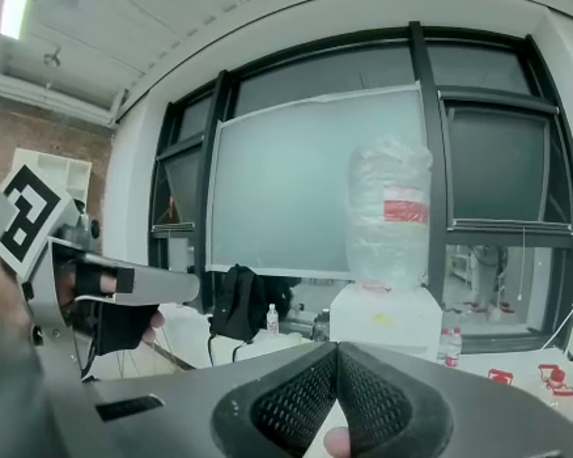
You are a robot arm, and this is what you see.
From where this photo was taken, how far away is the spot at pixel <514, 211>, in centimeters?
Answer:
65.0 centimeters
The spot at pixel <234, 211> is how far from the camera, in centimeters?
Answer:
156.7 centimeters
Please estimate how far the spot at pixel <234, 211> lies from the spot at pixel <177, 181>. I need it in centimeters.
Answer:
97.2 centimeters
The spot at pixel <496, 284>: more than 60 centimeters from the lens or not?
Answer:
yes
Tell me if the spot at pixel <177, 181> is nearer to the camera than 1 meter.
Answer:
no
